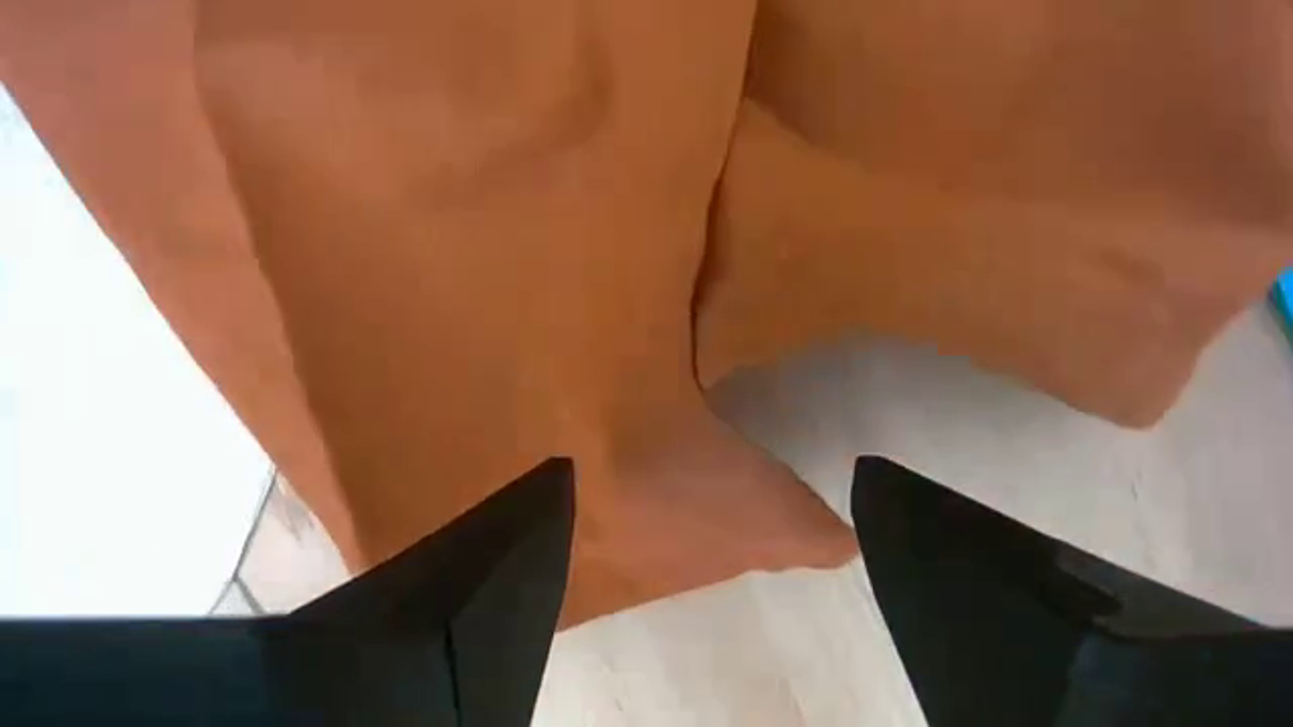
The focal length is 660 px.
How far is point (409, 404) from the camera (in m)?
0.16
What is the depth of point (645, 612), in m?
0.17
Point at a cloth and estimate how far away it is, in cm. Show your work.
Position in the image: (481, 215)
Edges: (164, 312), (1235, 312)
Apparent size = 1235 - 164 = 1071 px
Real size ≈ 23.3 cm
Distance = focal length * real size / apparent size = 660 * 23.3 / 1071 = 14.4 cm
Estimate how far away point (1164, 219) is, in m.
0.12
